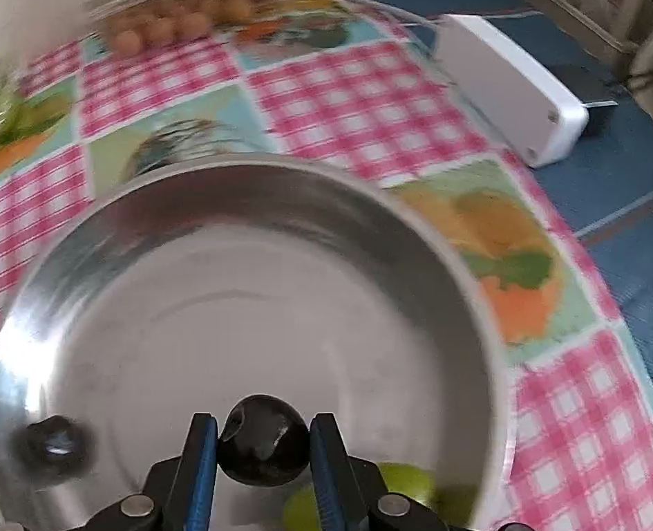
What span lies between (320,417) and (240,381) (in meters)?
0.076

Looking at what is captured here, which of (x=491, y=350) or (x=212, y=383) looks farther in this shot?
(x=212, y=383)

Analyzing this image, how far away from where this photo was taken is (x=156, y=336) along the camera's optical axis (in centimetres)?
18.9

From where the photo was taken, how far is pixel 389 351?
0.185 meters

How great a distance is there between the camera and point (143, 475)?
0.158m

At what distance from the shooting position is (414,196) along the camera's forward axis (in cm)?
22.7

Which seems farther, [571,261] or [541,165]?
[541,165]

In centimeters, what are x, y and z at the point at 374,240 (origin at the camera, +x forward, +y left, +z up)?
(19.3, -2.2, 1.2)

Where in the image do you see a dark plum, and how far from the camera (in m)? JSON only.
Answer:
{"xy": [264, 440], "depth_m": 0.106}

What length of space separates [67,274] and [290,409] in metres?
0.142

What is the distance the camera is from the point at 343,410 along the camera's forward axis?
0.173m

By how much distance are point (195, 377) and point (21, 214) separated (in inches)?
6.84

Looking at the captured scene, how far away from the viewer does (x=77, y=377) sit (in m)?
0.177

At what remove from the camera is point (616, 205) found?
0.752 feet

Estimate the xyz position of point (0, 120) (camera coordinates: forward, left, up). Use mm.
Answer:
(252, 253, 128)

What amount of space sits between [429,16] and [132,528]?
40.1 cm

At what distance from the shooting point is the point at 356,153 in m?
0.241

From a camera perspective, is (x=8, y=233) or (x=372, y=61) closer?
(x=8, y=233)
